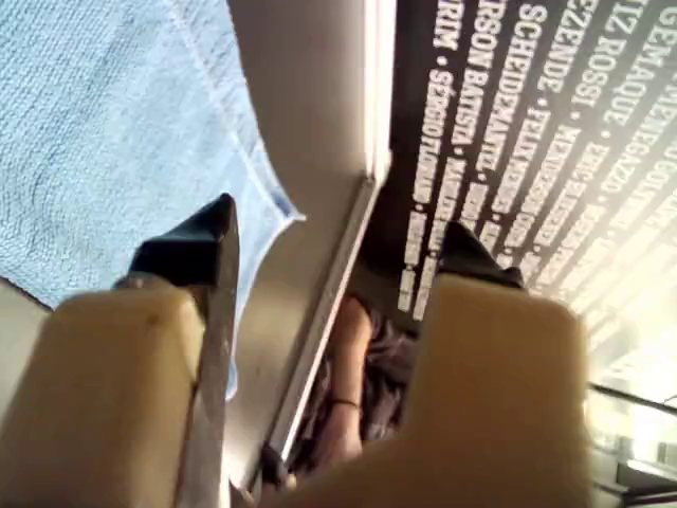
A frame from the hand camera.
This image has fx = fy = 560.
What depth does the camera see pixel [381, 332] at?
1.35 m from the camera.
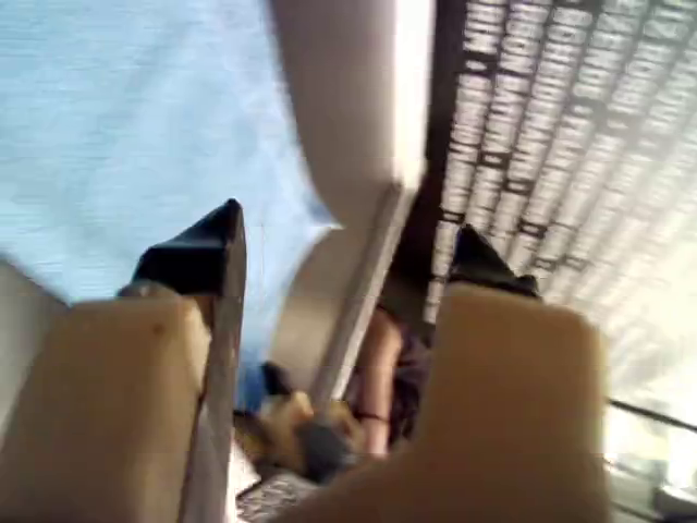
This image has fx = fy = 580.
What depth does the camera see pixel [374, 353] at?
1.23 m from the camera.
